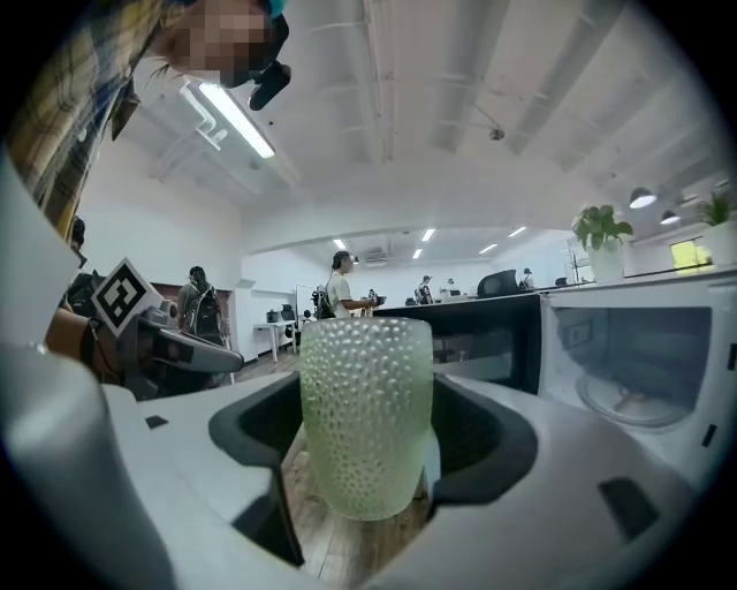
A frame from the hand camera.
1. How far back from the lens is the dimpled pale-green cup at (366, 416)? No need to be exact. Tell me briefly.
6 cm.
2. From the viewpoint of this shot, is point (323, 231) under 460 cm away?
Yes
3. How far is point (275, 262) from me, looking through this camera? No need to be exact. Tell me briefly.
382 cm from the camera.
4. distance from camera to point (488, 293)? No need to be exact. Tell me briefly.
It's about 105 cm away.
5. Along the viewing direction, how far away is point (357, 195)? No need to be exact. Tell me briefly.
I'd say 265 cm.
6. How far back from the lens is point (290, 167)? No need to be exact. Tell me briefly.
Roughly 227 cm from the viewpoint.
